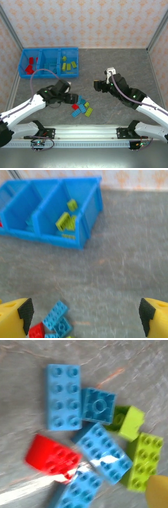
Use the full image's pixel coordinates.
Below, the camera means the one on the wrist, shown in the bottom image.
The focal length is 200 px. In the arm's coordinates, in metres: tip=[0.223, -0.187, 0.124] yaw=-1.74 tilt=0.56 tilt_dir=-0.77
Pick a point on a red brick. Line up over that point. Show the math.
Red brick: pixel (52, 458)
Spot straight below the gripper: (21, 445)
Gap right in the picture ≈ 0.026 m
Gap up in the picture ≈ -0.012 m
Picture right, in the arm's axes = (cos(yaw), sin(yaw)) = (cos(-1.74), sin(-1.74)) = (-0.168, -0.986)
Picture up, in the arm's axes = (-sin(yaw), cos(yaw)) = (0.986, -0.168)
Move = gap right * picture right + gap up * picture up = 0.026 * (-0.168, -0.986) + (-0.012) * (0.986, -0.168) = (-0.016, -0.024) m
New position = tip + move = (0.223, -0.187) + (-0.016, -0.024) = (0.207, -0.211) m
Distance to move = sqrt((-0.016)^2 + (-0.024)^2) = 0.029 m
Lined up before the move (within 0.02 m)? 0.029 >= 0.02, so no
